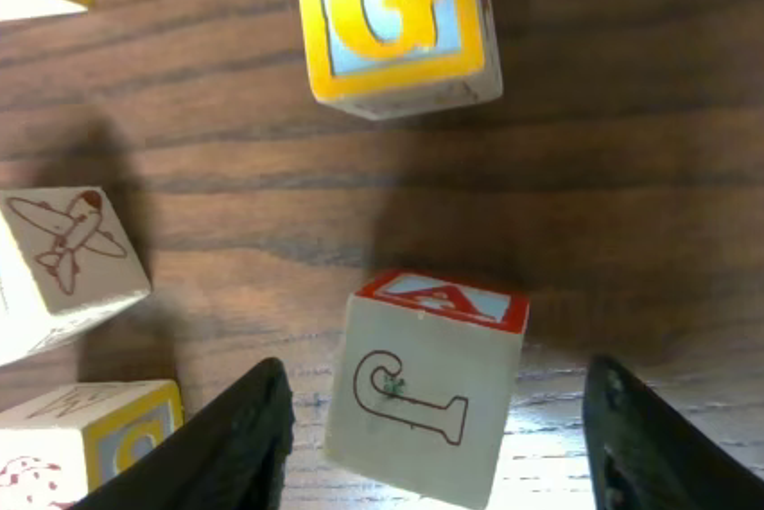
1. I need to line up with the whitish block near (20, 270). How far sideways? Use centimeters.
left 7.8 cm
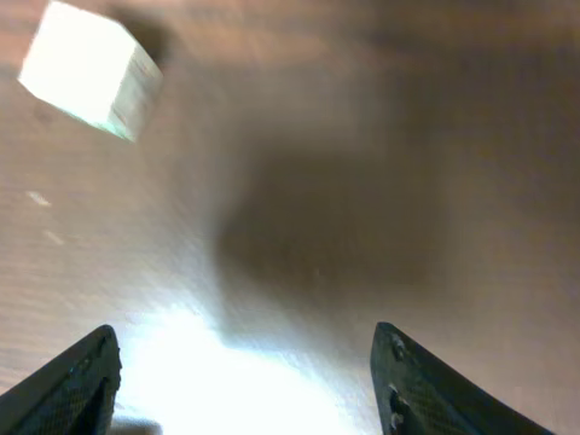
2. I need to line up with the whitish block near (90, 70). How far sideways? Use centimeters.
left 4.8 cm
